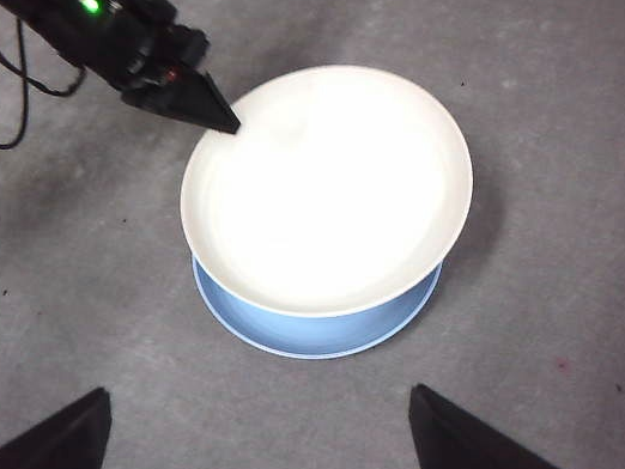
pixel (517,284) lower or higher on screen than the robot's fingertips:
higher
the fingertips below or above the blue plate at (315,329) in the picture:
below
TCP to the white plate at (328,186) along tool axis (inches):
12.3
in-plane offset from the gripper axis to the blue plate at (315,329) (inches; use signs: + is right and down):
[1.7, 4.6]
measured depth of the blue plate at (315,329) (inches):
16.3
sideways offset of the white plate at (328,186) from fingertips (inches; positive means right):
2.1
